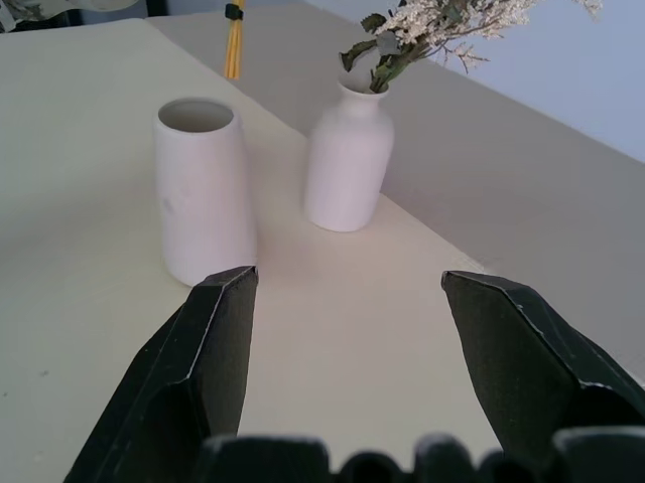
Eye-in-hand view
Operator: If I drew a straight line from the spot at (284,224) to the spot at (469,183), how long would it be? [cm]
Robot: 24.9 centimetres
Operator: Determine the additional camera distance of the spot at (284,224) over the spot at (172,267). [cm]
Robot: 7.9 centimetres
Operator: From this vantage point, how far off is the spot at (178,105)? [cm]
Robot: 27.2 centimetres
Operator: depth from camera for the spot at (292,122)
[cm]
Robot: 54.9 centimetres
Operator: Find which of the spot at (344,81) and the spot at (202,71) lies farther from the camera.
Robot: the spot at (202,71)
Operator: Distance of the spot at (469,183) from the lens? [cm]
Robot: 49.8 centimetres
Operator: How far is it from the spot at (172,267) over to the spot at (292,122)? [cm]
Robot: 30.5 centimetres
